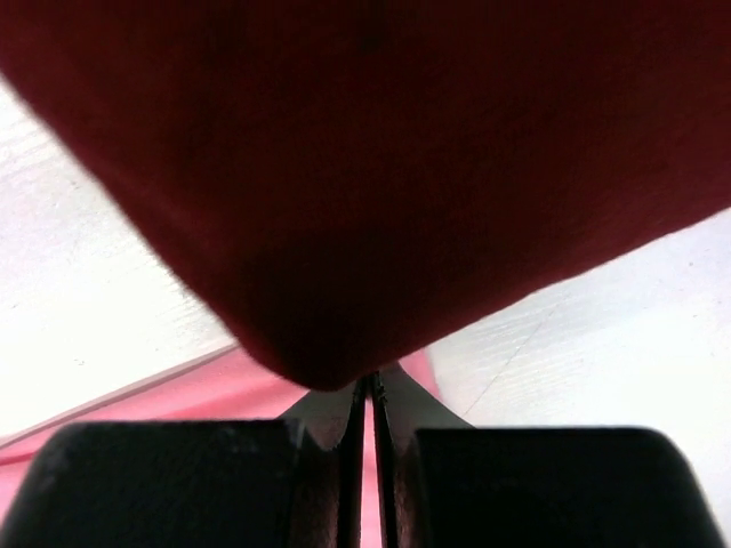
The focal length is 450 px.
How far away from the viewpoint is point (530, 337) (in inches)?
6.27

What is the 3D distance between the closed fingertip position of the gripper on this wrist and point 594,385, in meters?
0.10

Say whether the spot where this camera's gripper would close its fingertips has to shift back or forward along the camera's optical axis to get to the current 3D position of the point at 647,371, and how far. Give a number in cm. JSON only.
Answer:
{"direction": "forward", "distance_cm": 2.7}

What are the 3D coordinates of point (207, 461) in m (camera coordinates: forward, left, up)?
(0.032, 0.012, -0.013)

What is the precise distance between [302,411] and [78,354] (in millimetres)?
103

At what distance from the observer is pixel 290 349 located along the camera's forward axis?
0.212ft

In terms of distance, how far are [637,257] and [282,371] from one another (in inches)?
4.92

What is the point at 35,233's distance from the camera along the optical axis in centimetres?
12.0

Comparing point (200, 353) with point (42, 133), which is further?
point (200, 353)

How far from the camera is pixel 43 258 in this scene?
0.12m

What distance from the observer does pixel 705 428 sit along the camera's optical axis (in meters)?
0.20

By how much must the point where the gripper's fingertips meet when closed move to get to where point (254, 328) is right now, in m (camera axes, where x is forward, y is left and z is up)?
(-0.088, 0.015, 0.011)

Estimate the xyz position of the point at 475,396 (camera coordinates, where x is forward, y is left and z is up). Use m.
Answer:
(0.175, -0.039, -0.045)

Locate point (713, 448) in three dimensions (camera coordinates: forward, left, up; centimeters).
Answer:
(21.3, -16.3, -8.0)

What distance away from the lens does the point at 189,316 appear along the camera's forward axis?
141 millimetres

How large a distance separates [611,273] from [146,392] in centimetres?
16.4

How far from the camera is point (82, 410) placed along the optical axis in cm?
16.1

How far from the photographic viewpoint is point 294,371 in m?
0.07

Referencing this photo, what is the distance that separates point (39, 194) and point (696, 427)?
264mm

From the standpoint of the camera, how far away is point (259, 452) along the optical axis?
33mm

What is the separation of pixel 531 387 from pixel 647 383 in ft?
0.16

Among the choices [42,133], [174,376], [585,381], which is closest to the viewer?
[42,133]

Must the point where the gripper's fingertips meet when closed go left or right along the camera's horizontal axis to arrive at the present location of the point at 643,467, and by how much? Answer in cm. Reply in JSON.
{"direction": "right", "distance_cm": 2.1}

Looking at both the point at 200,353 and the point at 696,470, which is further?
the point at 696,470

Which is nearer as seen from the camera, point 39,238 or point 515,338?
point 39,238

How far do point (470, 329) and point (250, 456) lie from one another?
0.422ft

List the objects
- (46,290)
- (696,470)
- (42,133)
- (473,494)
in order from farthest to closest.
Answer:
(696,470)
(46,290)
(42,133)
(473,494)
